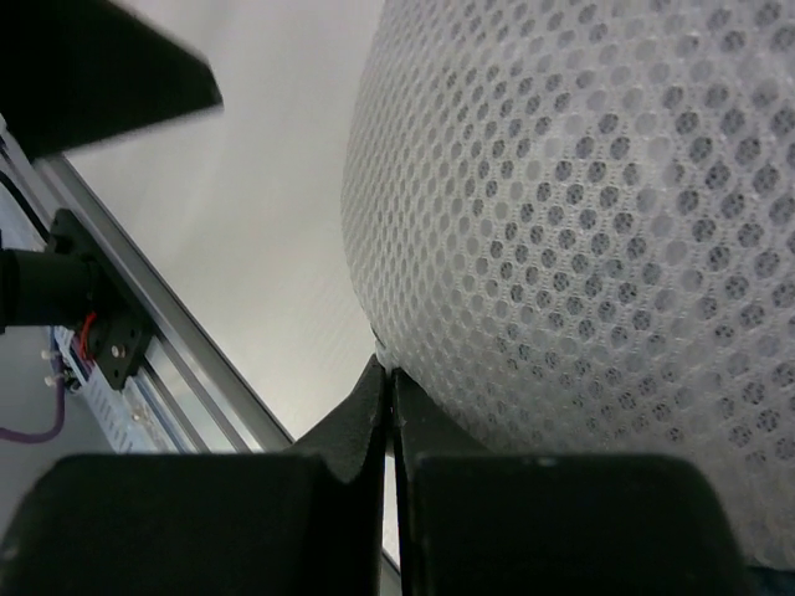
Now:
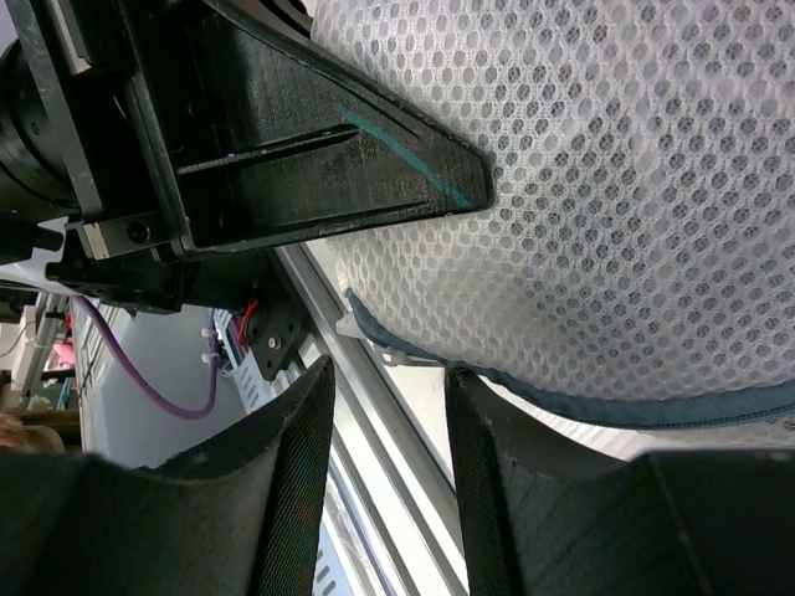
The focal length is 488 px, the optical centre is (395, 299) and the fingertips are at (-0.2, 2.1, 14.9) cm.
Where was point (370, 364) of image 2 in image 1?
[221, 361]
